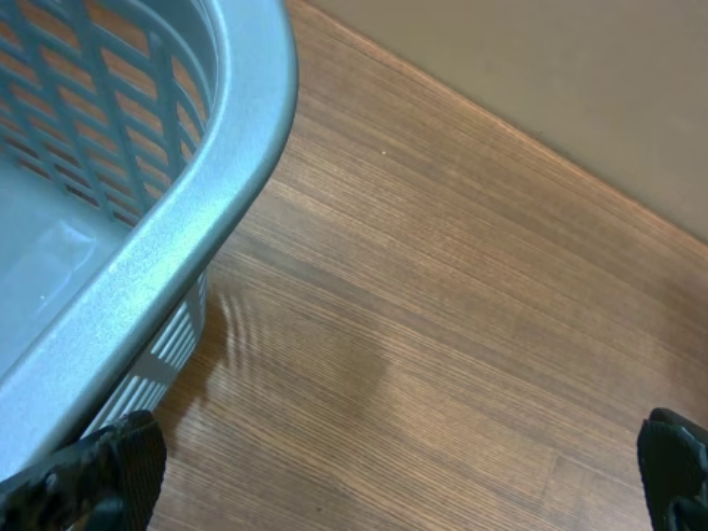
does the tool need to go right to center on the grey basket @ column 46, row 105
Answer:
no
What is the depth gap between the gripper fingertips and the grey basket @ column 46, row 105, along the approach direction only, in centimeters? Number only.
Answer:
18.4
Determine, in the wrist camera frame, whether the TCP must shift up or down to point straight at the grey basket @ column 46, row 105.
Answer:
up
